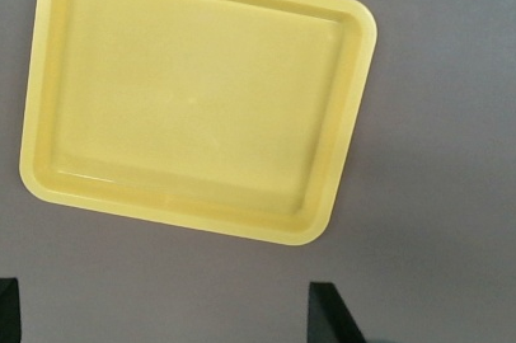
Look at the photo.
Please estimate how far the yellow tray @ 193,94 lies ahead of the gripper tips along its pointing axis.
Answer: Estimated 0.367 m.
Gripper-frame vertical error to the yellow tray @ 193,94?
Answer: Shift 0.039 m up.
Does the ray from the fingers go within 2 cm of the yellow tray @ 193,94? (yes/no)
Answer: no
